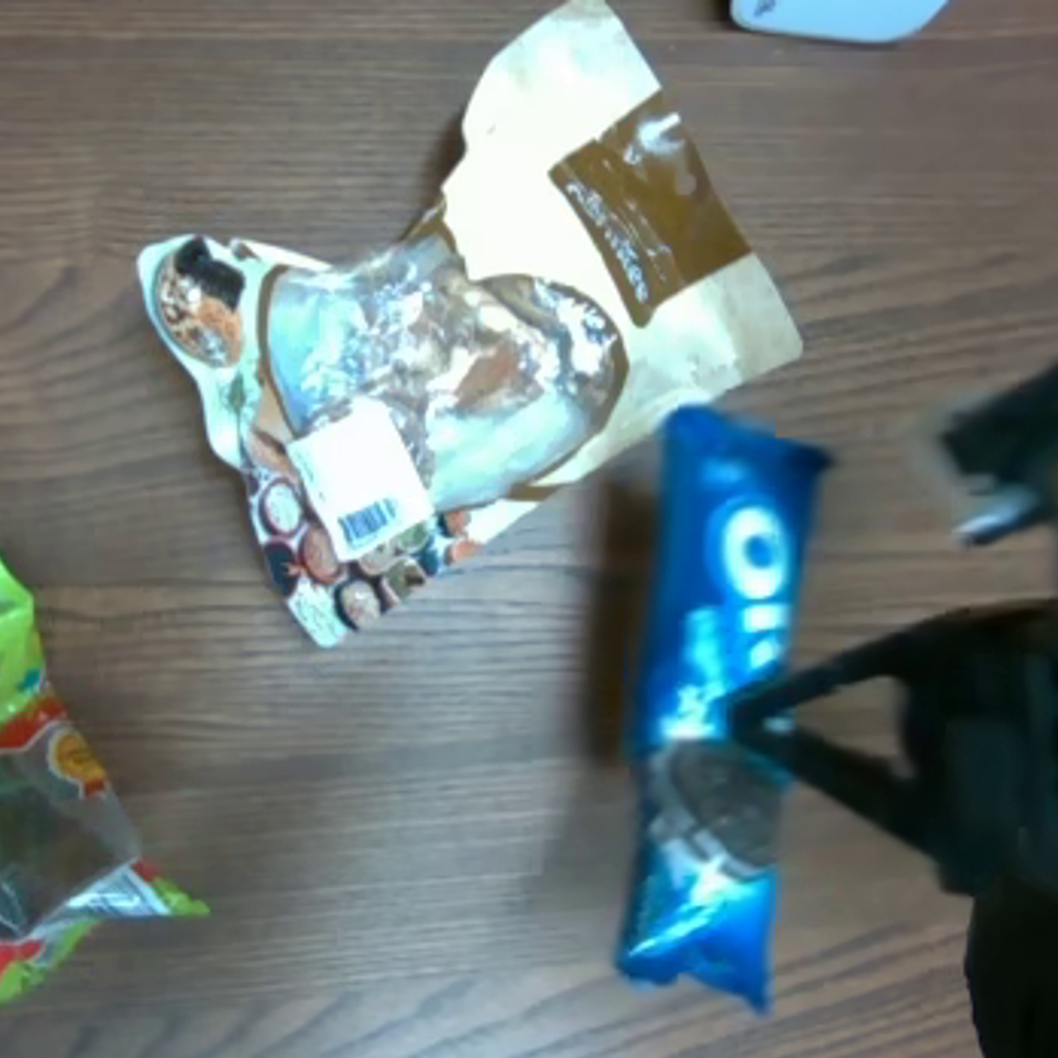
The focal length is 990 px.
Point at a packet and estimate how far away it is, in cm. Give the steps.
Location: (743, 475)
Edges: (688, 970), (746, 428)
Apparent span = √((746 − 688)² + (970 − 428)²) = 545 px
True span ≈ 17.4 cm
Distance = focal length × true span / apparent span = 990 × 17.4 / 545 = 31.6 cm
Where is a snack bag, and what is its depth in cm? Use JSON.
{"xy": [424, 378], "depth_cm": 34.3}
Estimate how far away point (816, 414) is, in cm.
41.7
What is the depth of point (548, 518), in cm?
39.8
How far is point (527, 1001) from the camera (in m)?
0.388
